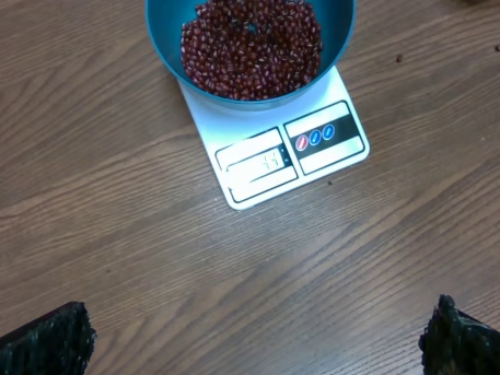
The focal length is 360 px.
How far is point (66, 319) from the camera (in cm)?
8.5
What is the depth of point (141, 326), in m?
0.349
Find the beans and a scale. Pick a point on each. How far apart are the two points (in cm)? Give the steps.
Beans: at (248, 45), depth ≈ 32.8 cm
Scale: at (287, 154), depth ≈ 35.3 cm
Gap across the image ≈ 10.5 cm
Depth gap = 35.3 - 32.8 = 2.5 cm
Distance = √(gap across the image² + depth gap²) = √(10.5² + 2.5²) = 10.8 cm
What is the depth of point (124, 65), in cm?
38.3
